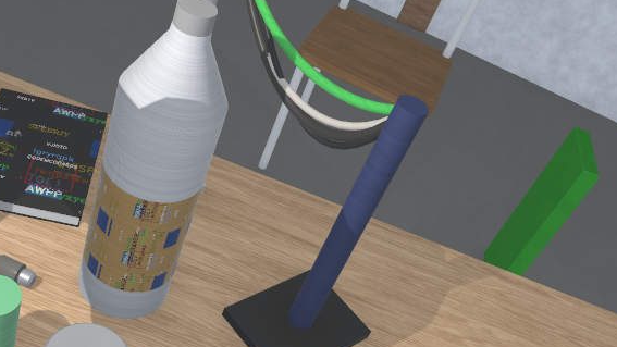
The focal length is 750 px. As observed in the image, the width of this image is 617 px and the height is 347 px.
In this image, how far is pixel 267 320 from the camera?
73.2cm

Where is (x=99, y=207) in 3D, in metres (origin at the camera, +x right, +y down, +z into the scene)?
(-0.178, 0.029, 0.629)

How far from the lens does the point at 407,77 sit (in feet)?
7.551

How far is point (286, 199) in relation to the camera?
905mm

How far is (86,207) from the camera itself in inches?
30.87

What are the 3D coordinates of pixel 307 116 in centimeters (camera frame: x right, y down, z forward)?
(-0.1, -5.0, 67.1)

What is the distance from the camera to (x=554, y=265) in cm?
262.5

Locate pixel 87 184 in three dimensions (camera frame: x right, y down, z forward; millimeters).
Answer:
(-236, 12, 788)

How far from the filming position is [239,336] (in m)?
0.721

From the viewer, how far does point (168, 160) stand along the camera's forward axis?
574 mm

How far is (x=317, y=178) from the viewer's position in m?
2.544

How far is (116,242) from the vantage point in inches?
24.88
